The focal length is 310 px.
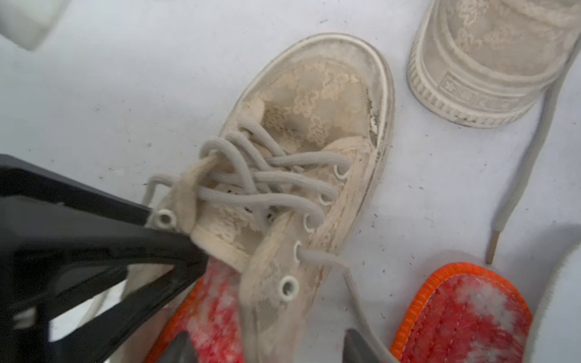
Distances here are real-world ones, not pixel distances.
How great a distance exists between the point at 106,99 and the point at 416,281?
25.1cm

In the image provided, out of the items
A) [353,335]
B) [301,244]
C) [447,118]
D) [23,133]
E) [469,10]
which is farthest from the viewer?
[23,133]

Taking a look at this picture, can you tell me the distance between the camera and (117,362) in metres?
0.129

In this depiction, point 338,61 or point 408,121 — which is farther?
point 408,121

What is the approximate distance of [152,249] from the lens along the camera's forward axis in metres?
0.112

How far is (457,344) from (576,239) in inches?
3.58

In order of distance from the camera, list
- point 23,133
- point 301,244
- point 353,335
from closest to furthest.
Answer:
point 353,335 → point 301,244 → point 23,133

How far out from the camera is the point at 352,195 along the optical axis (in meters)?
0.152

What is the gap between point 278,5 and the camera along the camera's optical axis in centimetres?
25.1

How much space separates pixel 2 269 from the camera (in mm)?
73

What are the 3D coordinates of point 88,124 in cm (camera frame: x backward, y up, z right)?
(-22.8, 4.2, -15.7)

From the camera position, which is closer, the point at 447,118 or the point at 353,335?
the point at 353,335

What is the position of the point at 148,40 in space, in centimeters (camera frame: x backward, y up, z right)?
(-24.8, 11.1, -12.0)

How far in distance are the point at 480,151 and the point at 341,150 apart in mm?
110

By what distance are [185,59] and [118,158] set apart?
90 millimetres

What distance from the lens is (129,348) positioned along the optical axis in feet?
0.425

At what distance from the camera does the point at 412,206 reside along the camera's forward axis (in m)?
0.199

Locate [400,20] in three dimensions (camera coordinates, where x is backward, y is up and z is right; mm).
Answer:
(-239, 115, 82)

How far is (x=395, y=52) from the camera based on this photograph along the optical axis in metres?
0.231

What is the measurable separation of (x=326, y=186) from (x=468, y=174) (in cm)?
11.7

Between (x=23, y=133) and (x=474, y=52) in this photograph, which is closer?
(x=474, y=52)

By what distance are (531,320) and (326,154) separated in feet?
0.447

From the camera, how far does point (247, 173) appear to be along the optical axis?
0.132 metres
